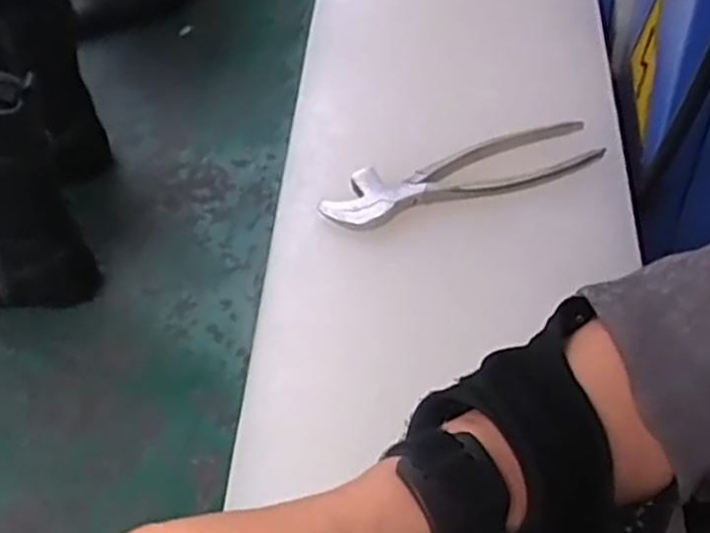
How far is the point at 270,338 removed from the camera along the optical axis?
19.78 inches

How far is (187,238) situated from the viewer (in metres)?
0.620

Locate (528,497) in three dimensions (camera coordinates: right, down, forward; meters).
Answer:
(0.067, 0.089, 0.289)

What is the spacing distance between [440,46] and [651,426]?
0.435 metres

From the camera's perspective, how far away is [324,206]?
542mm

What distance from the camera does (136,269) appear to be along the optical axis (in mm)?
604

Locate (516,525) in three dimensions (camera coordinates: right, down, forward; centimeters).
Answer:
(6.2, 9.9, 28.7)

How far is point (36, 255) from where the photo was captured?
54.7 centimetres

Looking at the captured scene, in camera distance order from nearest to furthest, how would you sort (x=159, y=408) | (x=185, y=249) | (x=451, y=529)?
(x=451, y=529)
(x=159, y=408)
(x=185, y=249)

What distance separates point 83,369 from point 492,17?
452 millimetres

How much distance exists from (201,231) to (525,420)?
38.5 centimetres

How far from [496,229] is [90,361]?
1.002ft

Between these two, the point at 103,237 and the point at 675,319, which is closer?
the point at 675,319

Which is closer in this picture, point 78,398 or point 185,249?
point 78,398

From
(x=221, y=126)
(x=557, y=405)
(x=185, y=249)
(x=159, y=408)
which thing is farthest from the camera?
(x=221, y=126)

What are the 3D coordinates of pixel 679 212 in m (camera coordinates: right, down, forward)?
(0.239, -0.039, 0.571)

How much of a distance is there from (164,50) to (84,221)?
0.242 metres

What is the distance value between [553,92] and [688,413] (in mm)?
347

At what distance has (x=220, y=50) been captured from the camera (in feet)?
2.584

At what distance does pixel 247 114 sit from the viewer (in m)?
0.702

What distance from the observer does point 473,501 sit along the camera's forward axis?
0.280m

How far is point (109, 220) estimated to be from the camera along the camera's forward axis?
63.9 centimetres

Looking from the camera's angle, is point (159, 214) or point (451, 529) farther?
point (159, 214)
